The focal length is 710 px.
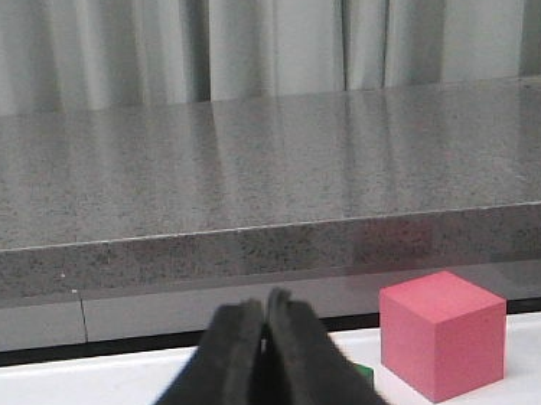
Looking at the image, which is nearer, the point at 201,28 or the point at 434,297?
the point at 434,297

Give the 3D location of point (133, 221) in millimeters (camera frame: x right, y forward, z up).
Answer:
(-112, 575, -15)

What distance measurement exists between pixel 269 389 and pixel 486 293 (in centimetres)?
41.1

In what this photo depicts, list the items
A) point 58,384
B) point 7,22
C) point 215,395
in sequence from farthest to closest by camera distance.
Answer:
1. point 7,22
2. point 58,384
3. point 215,395

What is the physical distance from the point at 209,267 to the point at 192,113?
548 mm

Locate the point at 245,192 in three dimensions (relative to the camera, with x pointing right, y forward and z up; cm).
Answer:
(-2.2, 62.9, 0.9)

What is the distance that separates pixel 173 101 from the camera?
115.7 centimetres

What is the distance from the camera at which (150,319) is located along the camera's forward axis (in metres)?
0.558

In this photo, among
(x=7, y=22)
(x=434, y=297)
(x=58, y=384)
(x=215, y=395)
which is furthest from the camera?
(x=7, y=22)

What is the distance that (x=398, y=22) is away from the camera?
1127 millimetres

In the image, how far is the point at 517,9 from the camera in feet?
3.741

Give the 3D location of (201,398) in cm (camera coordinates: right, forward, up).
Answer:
(-0.8, 8.4, -2.3)

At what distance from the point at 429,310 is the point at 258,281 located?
0.140 metres

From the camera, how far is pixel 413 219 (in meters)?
0.541

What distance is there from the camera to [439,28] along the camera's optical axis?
1171 millimetres

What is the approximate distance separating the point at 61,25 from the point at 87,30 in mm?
49

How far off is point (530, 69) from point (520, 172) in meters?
0.659

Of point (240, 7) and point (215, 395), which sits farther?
point (240, 7)

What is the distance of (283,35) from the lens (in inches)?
44.12

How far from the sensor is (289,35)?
3.689 ft

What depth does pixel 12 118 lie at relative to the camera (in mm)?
1113

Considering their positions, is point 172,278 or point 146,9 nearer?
point 172,278

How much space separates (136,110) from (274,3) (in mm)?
277
